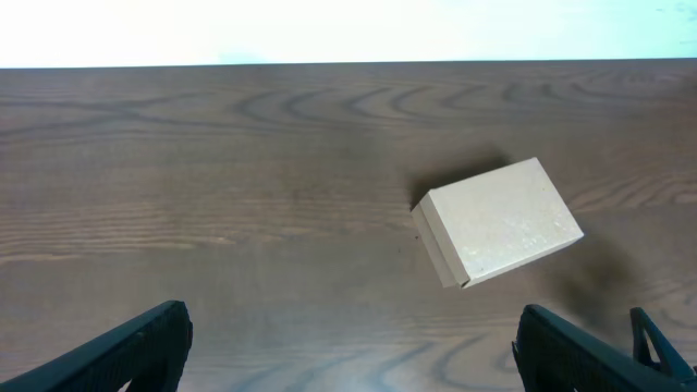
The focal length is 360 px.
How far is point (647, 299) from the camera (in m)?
0.602
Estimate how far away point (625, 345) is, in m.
0.569
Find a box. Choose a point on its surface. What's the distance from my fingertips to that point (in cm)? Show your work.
Where the fingertips would meet: pixel (347, 321), depth ≈ 9.5 cm
Box: pixel (494, 221), depth ≈ 50.9 cm
Forward = object depth - fingertip depth = 50.9 - 9.5 = 41.4 cm
Right of the fingertips ≈ 20.9 cm
Down from the fingertips ≈ 0.3 cm
Straight-line distance = √(forward² + right² + down²) = √(41.4² + 20.9² + 0.3²) = 46.4 cm
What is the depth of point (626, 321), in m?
0.584
